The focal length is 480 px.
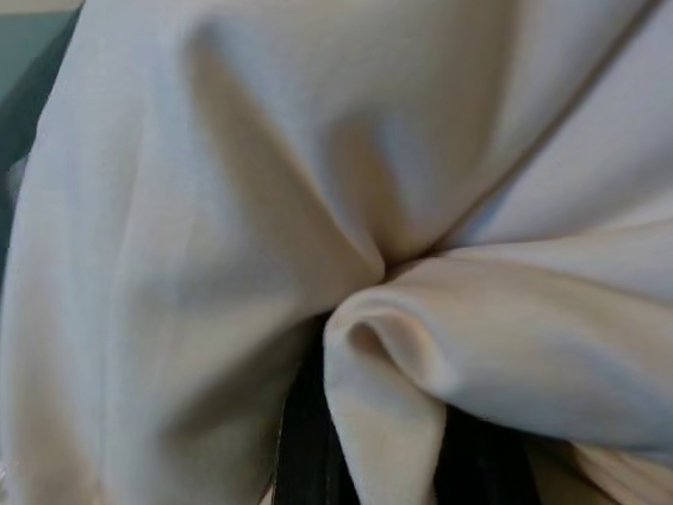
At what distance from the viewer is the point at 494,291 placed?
0.066 metres

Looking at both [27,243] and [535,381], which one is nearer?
[535,381]

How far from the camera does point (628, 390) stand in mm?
62

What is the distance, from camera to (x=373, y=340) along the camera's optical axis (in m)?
0.064

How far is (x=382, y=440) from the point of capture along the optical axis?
68 mm

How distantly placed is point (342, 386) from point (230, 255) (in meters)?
0.023

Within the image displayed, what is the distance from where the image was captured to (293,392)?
0.069 m

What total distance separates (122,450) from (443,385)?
0.057 metres

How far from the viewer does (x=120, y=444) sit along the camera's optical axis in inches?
3.30

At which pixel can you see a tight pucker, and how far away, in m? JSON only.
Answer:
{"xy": [371, 318], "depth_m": 0.064}

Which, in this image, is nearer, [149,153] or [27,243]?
[149,153]

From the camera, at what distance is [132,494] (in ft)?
0.289

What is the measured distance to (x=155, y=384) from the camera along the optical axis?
0.249ft

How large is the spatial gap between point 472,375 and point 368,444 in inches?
0.69

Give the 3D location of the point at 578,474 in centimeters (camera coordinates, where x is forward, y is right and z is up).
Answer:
(7.5, 3.7, -3.4)

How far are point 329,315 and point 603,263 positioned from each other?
0.039 m

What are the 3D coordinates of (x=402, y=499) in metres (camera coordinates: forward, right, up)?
(0.064, 0.009, -0.032)

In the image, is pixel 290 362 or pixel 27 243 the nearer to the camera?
pixel 290 362
